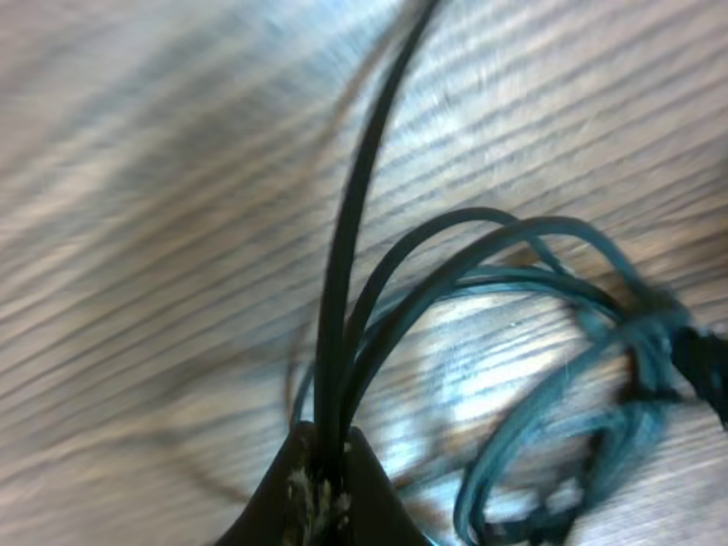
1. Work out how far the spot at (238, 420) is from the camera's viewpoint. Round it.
Its depth is about 0.18 metres.
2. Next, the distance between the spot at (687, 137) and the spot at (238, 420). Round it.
My estimate is 0.18 metres.
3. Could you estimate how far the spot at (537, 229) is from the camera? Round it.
0.17 metres from the camera.
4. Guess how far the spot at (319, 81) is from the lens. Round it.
Close to 0.15 metres.
